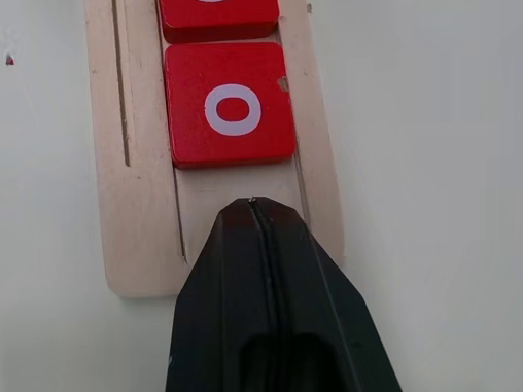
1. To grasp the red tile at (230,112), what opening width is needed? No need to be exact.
It measures about 0.03 meters.
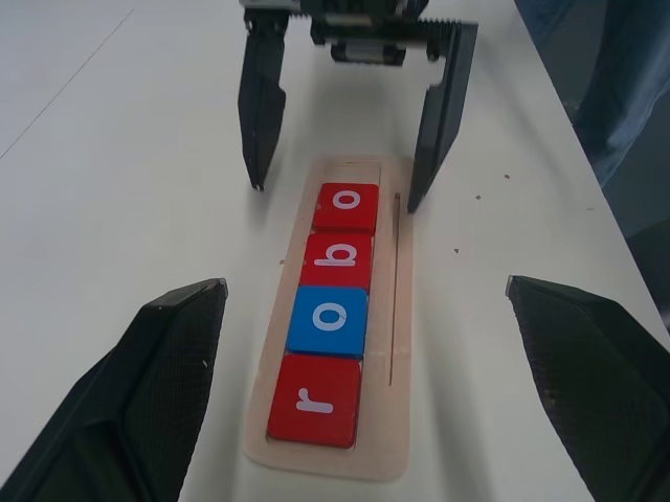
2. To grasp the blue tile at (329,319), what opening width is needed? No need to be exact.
It measures about 0.03 meters.
